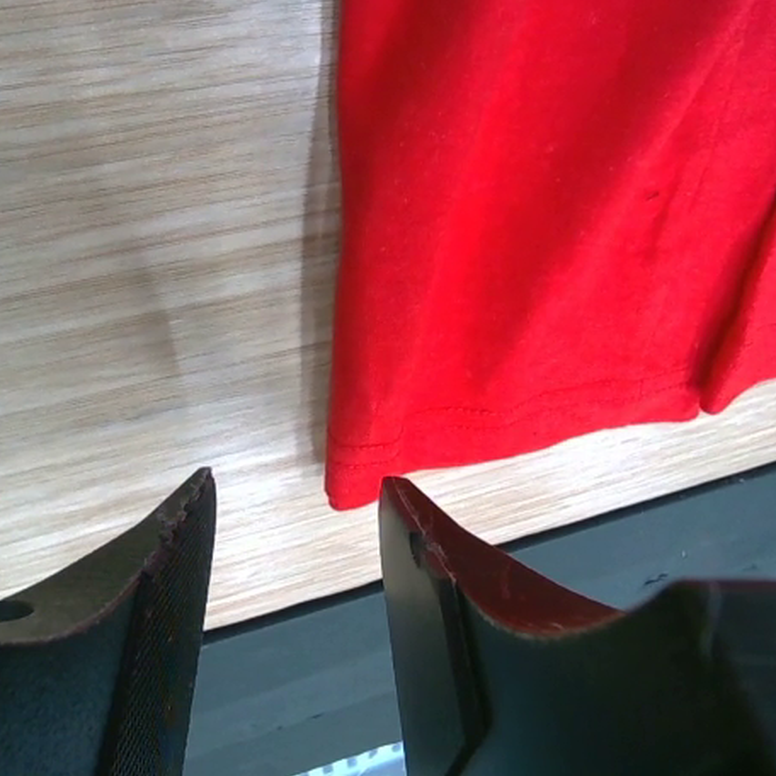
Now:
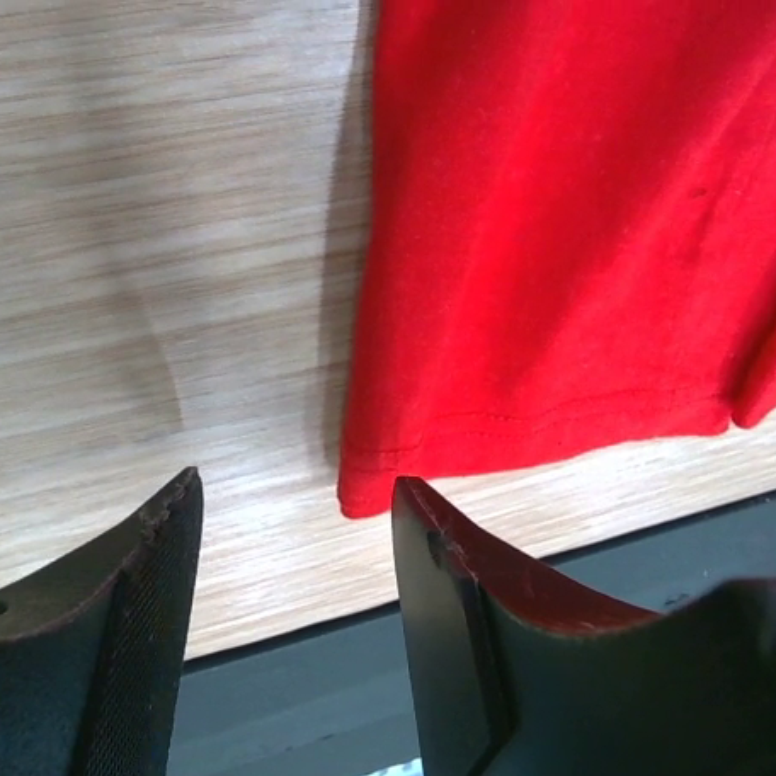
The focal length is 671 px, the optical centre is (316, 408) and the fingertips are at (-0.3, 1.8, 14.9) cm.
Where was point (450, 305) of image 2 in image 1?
[419, 308]
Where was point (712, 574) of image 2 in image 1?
[688, 556]
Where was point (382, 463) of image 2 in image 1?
[365, 458]
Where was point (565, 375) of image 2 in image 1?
[536, 369]
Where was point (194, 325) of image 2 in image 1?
[182, 306]
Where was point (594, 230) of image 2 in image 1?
[554, 233]
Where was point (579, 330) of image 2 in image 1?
[546, 327]
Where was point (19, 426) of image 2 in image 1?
[15, 404]
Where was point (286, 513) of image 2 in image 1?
[273, 490]
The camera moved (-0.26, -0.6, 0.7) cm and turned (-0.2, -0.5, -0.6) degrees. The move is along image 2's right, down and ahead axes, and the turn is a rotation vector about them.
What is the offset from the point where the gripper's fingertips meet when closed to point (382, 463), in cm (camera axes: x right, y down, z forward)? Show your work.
Match in image 1: (365, 458)
Lens distortion: small
Corrected for the turn = (365, 458) rotated by (0.2, 0.5, 0.6) degrees = (370, 456)
Shift in x = 370 - 382 = -12 px
Pixels from centre = 370 - 316 = 54 px
Depth = (focal length · move right - pixels from centre · move ahead) / shift = (671 · (-0.26) - 54 · 0.7) / (-12) = (-174.46 - 37.8) / (-12) = -212.26 / (-12) = 17.7 cm
Right of the camera = (x - centre x) · depth / focal length = (382 - 316) · 17.7 / 671 = 1.7 cm
Down from the camera = (y - centre y) · depth / focal length = (463 - 408) · 17.7 / 671 = 1.5 cm
Offset = (right, down, depth) - fingertips = (1.7, 1.5, 17.7) - (-0.3, 1.8, 14.9) = (2.0, -0.3, 2.8) cm
Between the fingers? no
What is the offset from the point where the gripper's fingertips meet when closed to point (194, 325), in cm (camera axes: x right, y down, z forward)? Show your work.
Match in image 1: (182, 306)
Lens distortion: small
Corrected for the turn = (182, 306) rotated by (0.2, 0.5, 0.6) degrees = (189, 302)
Shift in y = 302 - 325 = -23 px
Pixels from centre = 302 - 408 = -106 px
Depth = (focal length · move down - pixels from centre · move ahead) / shift = (671 · (-0.6) - (-106) · 0.7) / (-23) = (-402.6 - (-74.2)) / (-23) = -328.4 / (-23) = 14.3 cm
Right of the camera = (x - centre x) · depth / focal length = (194 - 316) · 14.3 / 671 = -2.6 cm
Down from the camera = (y - centre y) · depth / focal length = (325 - 408) · 14.3 / 671 = -1.8 cm
Offset = (right, down, depth) - fingertips = (-2.6, -1.8, 14.3) - (-0.3, 1.8, 14.9) = (-2.3, -3.6, -0.6) cm
Between the fingers? no
